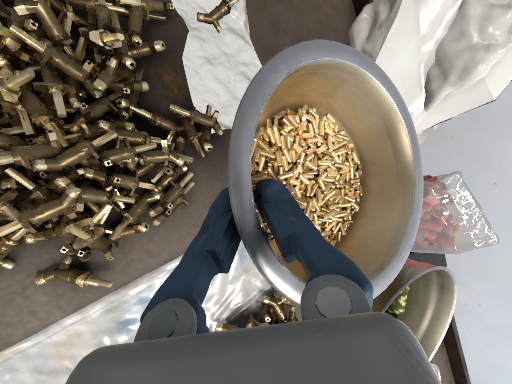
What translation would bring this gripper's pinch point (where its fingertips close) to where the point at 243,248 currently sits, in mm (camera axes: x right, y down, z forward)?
(-16, 78, 200)

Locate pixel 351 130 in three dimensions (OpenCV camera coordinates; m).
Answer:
(0.074, -0.048, 0.172)

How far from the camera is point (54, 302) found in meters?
0.233

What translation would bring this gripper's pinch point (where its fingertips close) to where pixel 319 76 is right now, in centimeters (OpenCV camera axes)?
(4.0, -7.3, 1.1)

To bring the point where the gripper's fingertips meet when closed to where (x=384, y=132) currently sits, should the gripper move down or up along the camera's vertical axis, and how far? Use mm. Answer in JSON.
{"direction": "up", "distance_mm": 47}

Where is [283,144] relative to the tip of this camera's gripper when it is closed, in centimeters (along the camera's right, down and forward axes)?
(1.9, -3.3, 1.5)

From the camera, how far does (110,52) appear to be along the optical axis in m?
0.233

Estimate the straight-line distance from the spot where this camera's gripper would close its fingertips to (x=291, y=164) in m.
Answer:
0.036

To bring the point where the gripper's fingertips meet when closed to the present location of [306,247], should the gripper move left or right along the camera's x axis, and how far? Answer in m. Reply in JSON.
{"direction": "right", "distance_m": 0.020}

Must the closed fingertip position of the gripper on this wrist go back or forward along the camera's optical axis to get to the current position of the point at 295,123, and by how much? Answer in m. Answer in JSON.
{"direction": "forward", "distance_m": 0.018}

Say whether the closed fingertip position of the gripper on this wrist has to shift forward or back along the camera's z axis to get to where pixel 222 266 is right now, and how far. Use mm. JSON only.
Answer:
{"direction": "back", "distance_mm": 30}

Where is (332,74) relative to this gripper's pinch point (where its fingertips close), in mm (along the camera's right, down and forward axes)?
(48, -75, 12)

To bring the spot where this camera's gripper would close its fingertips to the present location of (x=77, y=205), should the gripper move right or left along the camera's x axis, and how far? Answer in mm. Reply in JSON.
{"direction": "left", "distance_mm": 158}

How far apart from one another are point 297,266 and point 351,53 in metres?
0.127

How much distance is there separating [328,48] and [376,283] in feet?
0.450

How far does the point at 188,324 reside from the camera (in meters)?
0.065

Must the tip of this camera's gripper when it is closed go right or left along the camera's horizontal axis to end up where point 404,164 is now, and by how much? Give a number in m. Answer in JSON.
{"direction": "right", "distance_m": 0.109}

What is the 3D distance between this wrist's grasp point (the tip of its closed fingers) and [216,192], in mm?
192

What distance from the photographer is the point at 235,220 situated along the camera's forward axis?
0.093 m

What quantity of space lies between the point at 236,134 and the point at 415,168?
0.452 feet
